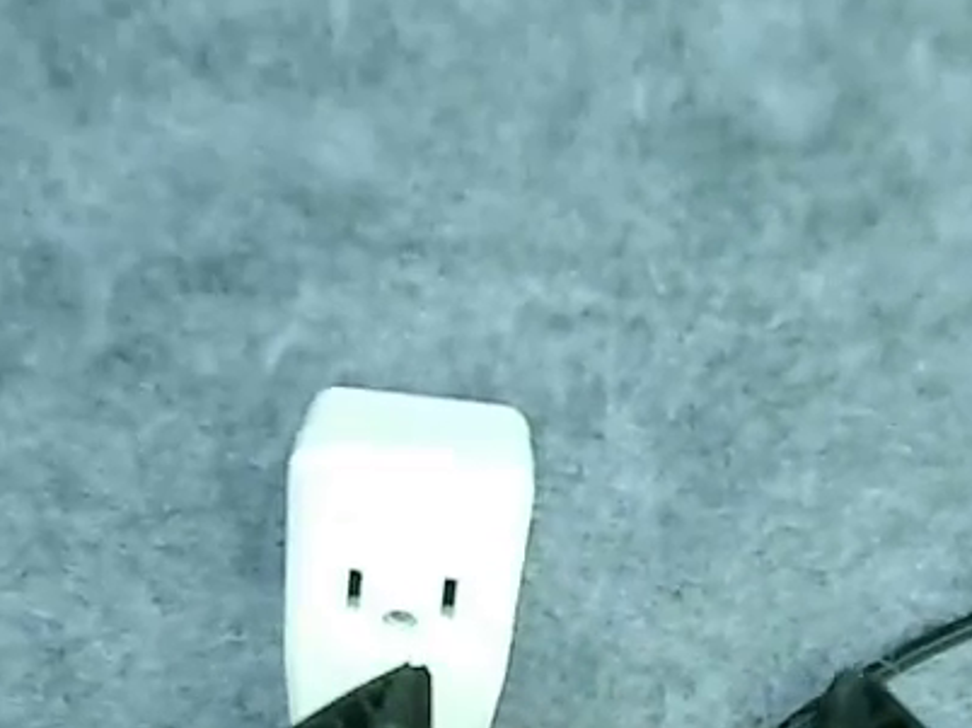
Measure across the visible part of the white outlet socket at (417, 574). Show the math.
Real size ≈ 2.9 cm
Edges: (286, 559), (518, 587)
Size in the image = √((518 - 286)² + (587 - 559)²) = 234 px
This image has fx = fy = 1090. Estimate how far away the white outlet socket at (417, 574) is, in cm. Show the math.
Distance from the camera = focal length · real size / size in the image = 1090 · 2.9 / 234 = 13.5 cm
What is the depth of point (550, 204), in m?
0.13
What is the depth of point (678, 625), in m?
0.16
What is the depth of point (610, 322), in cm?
14.0
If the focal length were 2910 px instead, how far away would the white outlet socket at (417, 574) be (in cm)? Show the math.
Distance from the camera = focal length · real size / size in the image = 2910 · 2.9 / 234 = 36.1 cm
